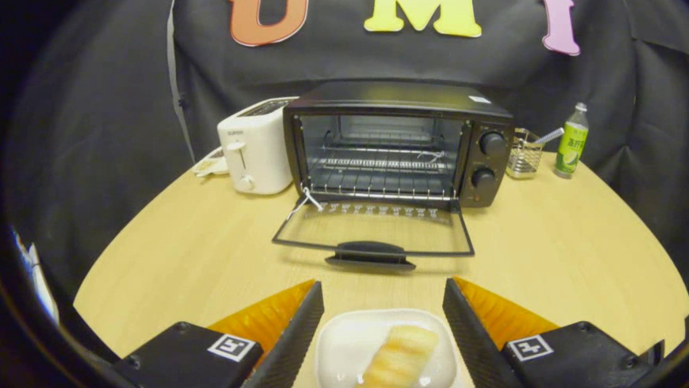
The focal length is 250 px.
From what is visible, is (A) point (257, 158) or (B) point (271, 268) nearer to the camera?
(B) point (271, 268)

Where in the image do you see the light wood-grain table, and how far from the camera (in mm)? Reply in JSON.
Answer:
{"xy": [569, 244], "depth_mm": 283}

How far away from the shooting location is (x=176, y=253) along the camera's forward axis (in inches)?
14.02

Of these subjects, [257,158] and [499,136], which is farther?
[257,158]

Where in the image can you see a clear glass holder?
(523, 154)

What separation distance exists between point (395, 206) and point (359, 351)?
286 millimetres

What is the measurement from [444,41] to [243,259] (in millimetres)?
780

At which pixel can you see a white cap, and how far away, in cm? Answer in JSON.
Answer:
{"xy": [581, 107], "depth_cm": 34.6}

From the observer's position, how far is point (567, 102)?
546mm

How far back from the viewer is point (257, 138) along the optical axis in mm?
406

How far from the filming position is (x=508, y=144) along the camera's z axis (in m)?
0.305

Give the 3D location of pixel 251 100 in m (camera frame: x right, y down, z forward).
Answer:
(-0.319, -0.342, 0.740)

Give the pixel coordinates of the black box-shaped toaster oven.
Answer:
(400, 142)

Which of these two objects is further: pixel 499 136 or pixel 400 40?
pixel 400 40

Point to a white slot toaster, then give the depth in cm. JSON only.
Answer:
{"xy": [255, 148], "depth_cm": 41.6}

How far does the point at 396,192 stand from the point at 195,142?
0.829 m

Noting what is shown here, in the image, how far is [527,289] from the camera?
0.792 ft

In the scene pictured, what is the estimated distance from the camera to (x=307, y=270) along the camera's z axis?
0.328 meters

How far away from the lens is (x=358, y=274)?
1.033 feet

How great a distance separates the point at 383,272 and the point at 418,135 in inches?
15.12

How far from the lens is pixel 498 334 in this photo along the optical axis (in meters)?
0.072

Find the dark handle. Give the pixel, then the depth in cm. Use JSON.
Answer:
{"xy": [370, 254], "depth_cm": 29.2}

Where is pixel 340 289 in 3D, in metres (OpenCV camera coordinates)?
(-0.008, 0.135, 0.295)
